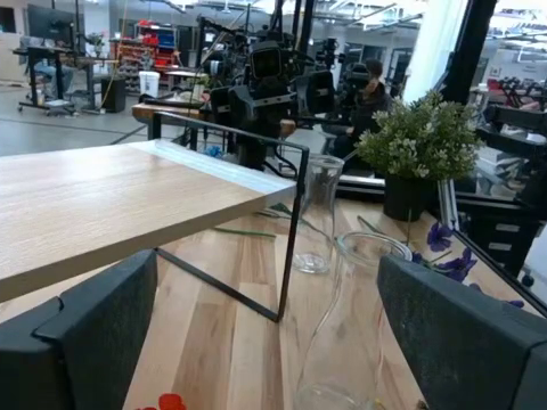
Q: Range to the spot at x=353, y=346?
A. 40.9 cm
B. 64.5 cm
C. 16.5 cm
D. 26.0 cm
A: D. 26.0 cm
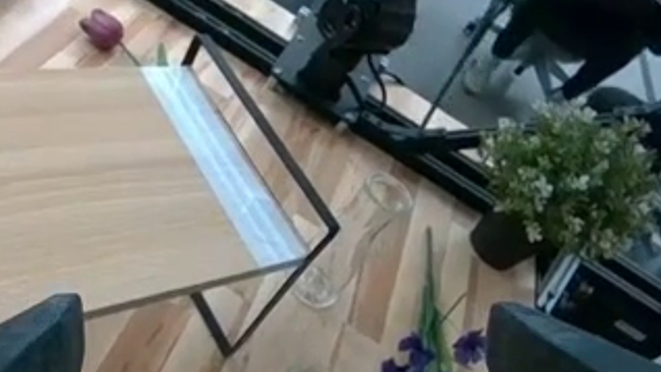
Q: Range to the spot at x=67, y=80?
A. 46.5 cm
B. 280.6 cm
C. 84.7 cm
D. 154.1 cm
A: A. 46.5 cm
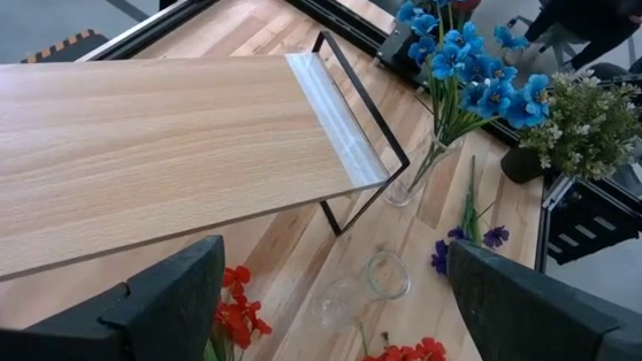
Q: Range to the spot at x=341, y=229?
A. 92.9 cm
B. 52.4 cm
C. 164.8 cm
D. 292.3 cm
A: B. 52.4 cm
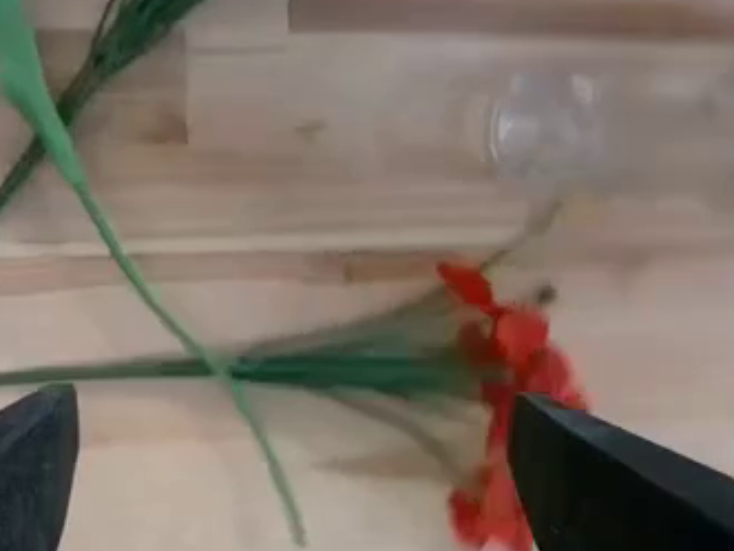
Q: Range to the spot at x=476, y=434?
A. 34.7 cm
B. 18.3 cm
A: A. 34.7 cm
